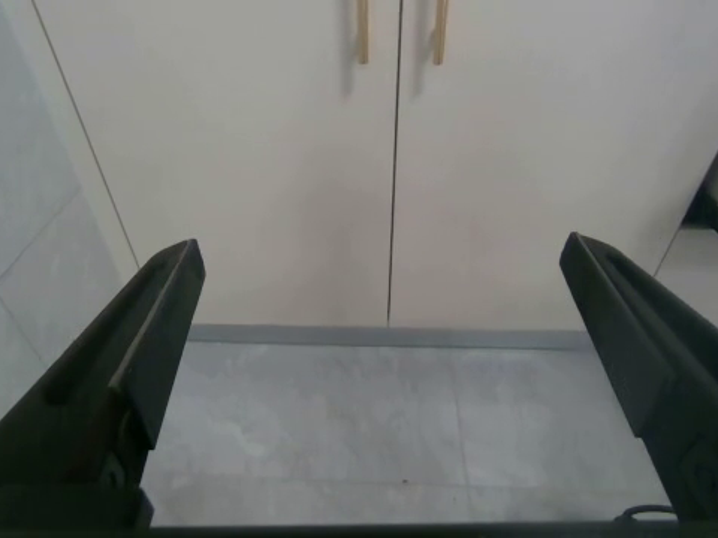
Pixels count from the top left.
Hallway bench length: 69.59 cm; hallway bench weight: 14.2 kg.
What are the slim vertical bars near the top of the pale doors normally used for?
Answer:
They are handles used for pulling the doors open.
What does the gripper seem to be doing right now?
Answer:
Facing closed doors, holding nothing
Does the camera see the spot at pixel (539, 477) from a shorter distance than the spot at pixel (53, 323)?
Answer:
no
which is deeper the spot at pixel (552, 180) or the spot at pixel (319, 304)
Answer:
the spot at pixel (319, 304)
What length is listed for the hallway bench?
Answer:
The hallway bench's length is listed as 69.59 cm.
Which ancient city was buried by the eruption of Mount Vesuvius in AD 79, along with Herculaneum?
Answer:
Pompeii
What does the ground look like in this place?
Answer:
It is a smooth grey floor with thin lines, like large tiles.
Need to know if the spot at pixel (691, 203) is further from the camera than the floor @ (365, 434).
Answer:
no
